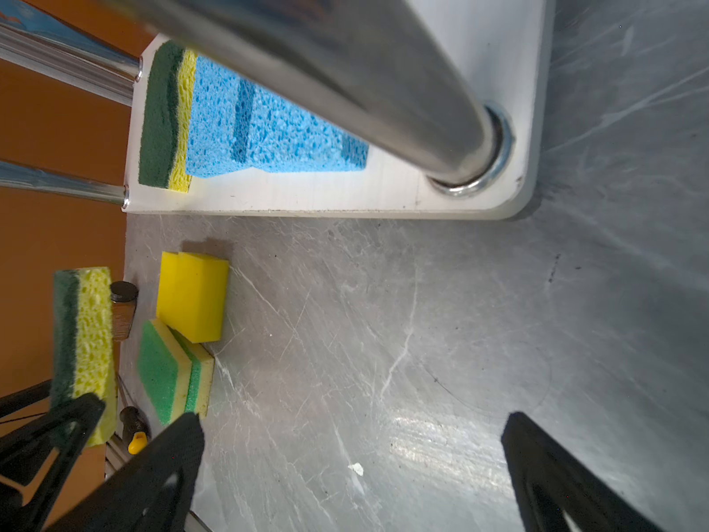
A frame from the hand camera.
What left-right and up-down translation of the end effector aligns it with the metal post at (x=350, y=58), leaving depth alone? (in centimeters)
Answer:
Left 0.0 cm, then up 9.3 cm.
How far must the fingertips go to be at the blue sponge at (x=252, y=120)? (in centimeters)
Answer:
15.1 cm.
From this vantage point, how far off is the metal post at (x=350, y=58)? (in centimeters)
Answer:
5.2 cm.
